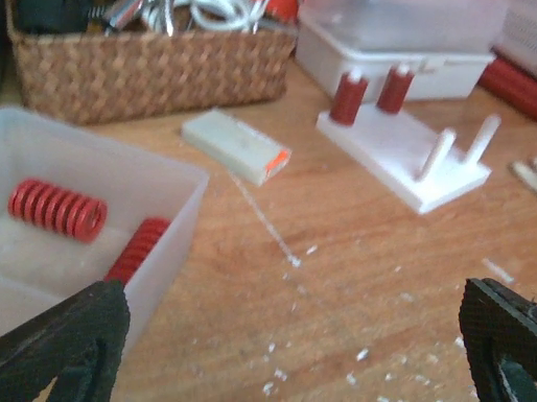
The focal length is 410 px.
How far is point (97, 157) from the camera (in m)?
0.263
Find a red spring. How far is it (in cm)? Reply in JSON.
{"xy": [57, 209], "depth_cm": 25.9}
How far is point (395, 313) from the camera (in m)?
0.280
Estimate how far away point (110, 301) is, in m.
0.083
